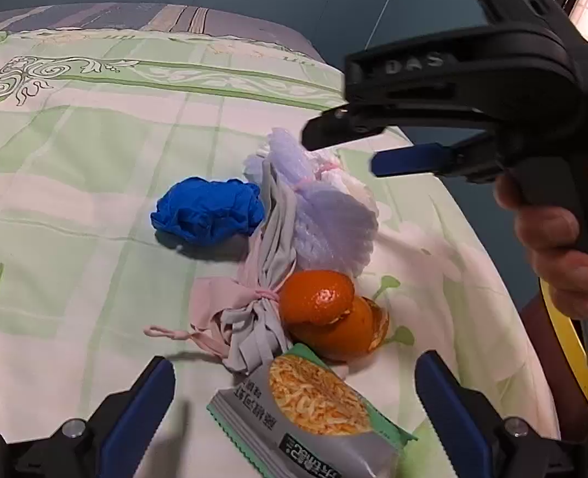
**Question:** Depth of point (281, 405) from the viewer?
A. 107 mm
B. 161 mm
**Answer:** A.

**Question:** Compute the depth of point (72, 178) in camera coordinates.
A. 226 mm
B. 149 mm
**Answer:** A.

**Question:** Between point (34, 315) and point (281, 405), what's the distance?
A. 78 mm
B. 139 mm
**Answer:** B.

